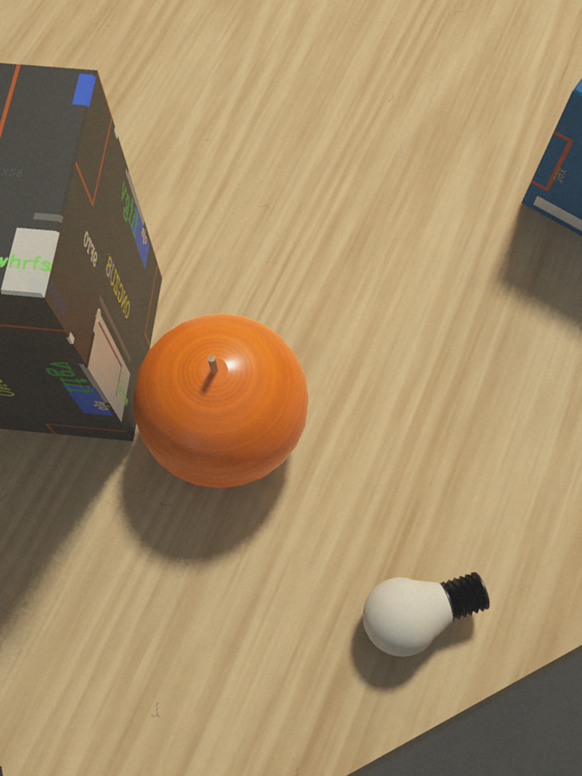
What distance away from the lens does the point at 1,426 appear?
1.034 ft

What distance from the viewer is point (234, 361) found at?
0.268 meters

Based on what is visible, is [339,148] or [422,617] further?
[339,148]

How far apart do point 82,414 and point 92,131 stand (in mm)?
104

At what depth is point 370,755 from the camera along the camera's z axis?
10.90 inches

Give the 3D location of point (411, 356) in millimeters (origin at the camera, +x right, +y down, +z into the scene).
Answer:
(49, -13, 330)

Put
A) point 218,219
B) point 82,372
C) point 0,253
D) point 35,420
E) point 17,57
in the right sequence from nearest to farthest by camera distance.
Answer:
point 0,253
point 82,372
point 35,420
point 218,219
point 17,57

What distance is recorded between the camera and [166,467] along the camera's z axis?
0.284m

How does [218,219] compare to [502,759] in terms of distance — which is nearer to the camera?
[502,759]

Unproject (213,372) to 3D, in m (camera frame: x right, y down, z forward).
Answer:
(-0.025, -0.005, 0.264)

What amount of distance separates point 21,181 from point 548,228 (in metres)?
0.229

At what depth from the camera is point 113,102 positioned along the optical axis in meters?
0.377

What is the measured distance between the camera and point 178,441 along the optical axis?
0.267 metres

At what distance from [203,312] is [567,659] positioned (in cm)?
19.0

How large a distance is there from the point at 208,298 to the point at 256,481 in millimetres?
82

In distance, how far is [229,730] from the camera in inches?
11.02

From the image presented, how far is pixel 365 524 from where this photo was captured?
1.002 feet
